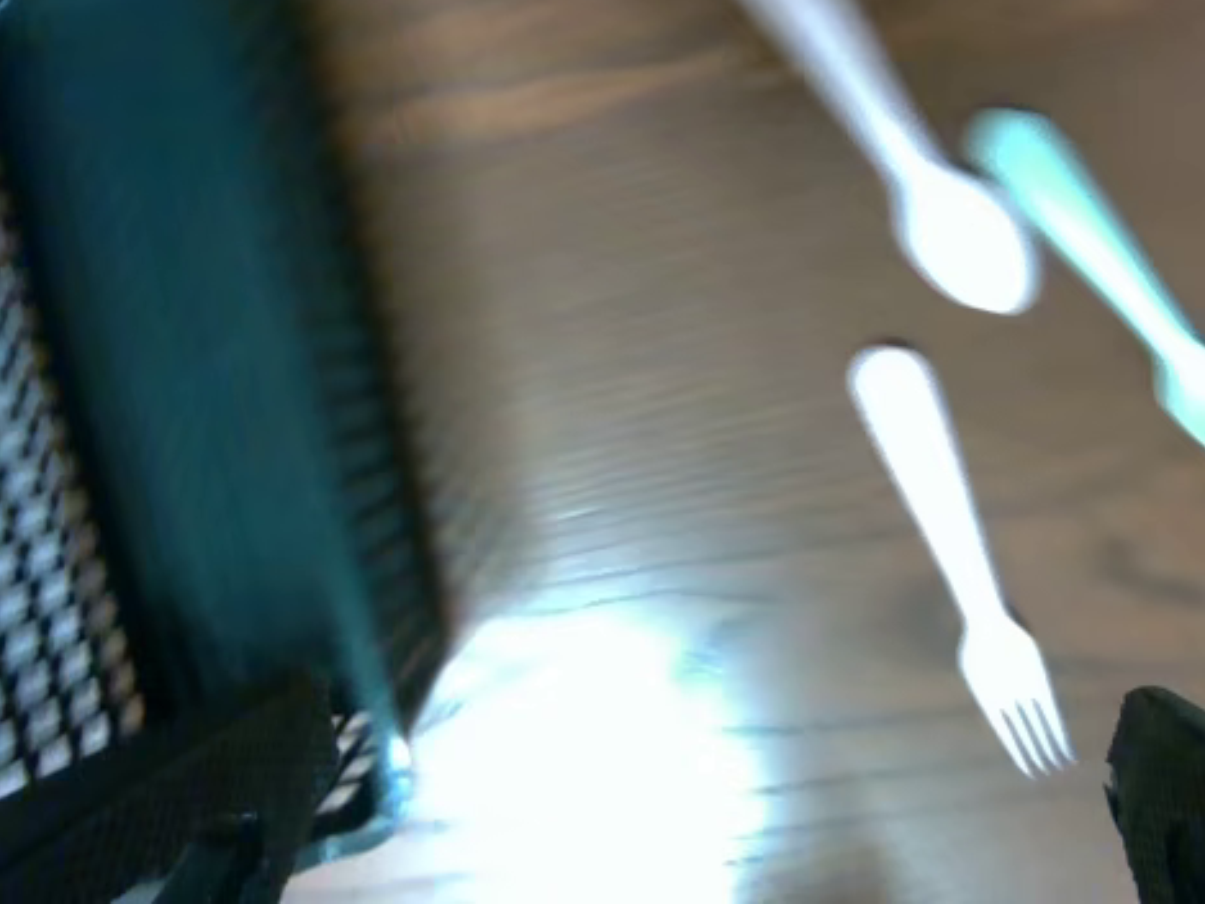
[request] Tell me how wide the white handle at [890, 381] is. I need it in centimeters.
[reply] 2.4 centimeters
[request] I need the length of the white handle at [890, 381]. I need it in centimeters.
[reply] 10.6 centimeters
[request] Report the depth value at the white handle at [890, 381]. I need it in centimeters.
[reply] 29.5 centimeters
